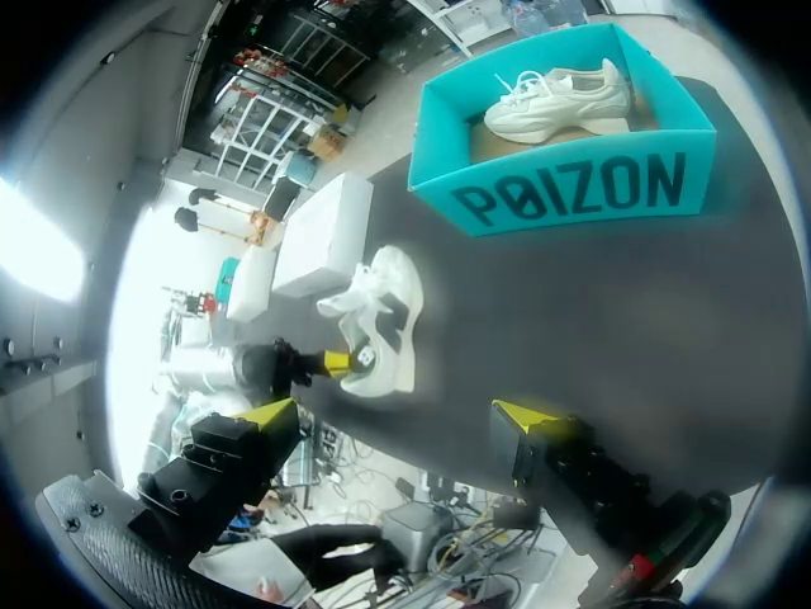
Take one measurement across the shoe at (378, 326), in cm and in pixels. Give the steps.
Actual size ≈ 24.0 cm
Endpoints: (360, 265), (398, 390)
Size in the image = √((398 − 360)² + (390 − 265)²) = 131 px
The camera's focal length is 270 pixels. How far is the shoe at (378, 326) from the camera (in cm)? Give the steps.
Depth = focal length × actual size / size in the image = 270 × 24.0 / 131 = 49.5 cm
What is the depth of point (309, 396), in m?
0.72
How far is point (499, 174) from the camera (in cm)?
26.3
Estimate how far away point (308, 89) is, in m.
2.46
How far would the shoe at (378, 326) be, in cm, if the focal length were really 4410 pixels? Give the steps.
Depth = focal length × actual size / size in the image = 4410 × 24.0 / 131 = 807.9 cm
